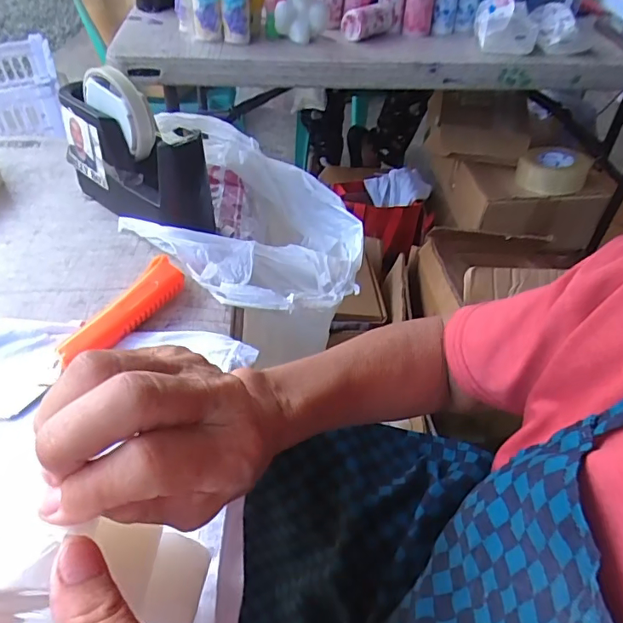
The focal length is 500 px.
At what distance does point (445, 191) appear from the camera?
48.61 inches

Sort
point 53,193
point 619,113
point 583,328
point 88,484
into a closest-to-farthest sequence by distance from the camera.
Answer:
point 88,484 → point 583,328 → point 53,193 → point 619,113

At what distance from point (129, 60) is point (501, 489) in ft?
3.061

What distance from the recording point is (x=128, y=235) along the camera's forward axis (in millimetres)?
490

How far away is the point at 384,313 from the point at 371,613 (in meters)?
0.676

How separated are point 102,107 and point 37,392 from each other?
27.8cm

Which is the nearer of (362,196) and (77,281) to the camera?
(77,281)

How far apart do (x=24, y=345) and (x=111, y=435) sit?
26.3 centimetres

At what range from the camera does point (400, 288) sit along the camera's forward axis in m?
1.050

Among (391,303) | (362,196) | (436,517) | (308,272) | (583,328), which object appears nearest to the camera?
(583,328)

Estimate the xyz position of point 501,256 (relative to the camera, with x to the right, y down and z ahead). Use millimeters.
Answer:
(425, -122, 1116)

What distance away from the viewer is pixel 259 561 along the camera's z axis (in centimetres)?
51.3

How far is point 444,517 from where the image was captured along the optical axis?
1.377ft

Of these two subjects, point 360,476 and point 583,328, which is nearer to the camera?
point 583,328

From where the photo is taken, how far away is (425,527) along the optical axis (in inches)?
16.75

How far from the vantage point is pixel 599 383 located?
25.7cm

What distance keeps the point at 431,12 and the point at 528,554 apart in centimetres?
99.0

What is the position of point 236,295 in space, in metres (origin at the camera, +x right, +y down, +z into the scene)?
(-0.065, -0.014, 0.425)

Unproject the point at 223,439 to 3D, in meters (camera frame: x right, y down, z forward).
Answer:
(-0.033, 0.048, 0.183)

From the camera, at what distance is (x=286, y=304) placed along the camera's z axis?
43.7 centimetres

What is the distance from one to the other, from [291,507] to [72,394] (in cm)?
33.9

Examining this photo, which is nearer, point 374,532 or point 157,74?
point 374,532

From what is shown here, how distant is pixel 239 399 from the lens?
195 millimetres
